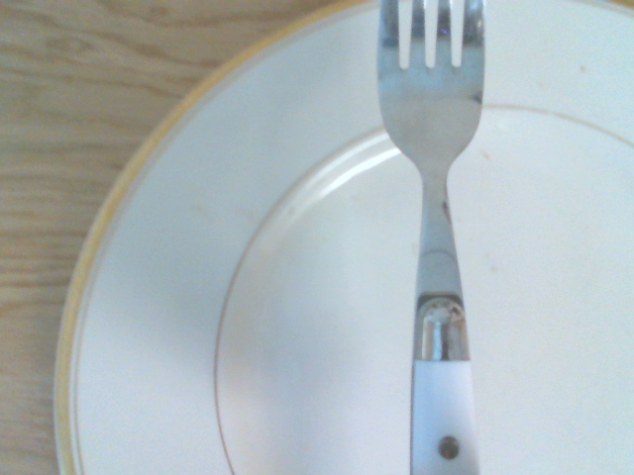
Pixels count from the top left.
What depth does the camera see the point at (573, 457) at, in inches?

7.8 inches

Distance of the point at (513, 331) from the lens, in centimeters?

20.3 centimeters

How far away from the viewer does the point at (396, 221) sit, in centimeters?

20.8 centimeters

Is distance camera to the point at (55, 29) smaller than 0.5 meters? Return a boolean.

true

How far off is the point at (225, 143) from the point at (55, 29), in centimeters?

8.2 centimeters

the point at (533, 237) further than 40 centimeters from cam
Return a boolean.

false

